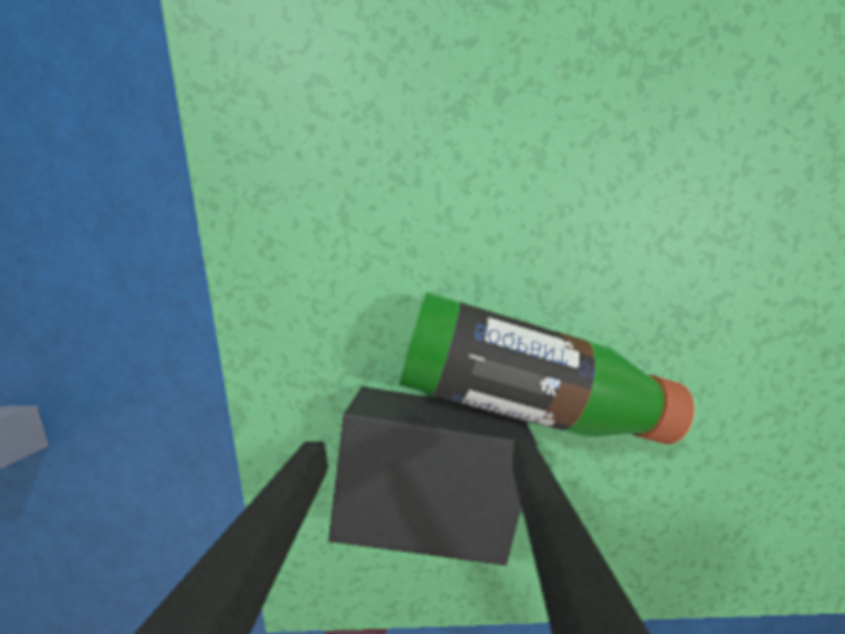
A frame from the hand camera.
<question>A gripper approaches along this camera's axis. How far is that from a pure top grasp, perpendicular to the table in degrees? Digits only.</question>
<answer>10</answer>
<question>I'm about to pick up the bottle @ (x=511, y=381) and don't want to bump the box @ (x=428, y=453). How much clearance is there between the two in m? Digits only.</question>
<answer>0.005</answer>
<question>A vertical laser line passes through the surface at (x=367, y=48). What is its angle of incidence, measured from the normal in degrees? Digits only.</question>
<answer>0</answer>
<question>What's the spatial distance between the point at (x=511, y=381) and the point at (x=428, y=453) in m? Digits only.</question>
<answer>0.050</answer>
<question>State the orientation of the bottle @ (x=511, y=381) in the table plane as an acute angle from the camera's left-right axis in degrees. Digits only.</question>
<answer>16</answer>
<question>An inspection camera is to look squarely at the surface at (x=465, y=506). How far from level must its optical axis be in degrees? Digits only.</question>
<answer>90</answer>
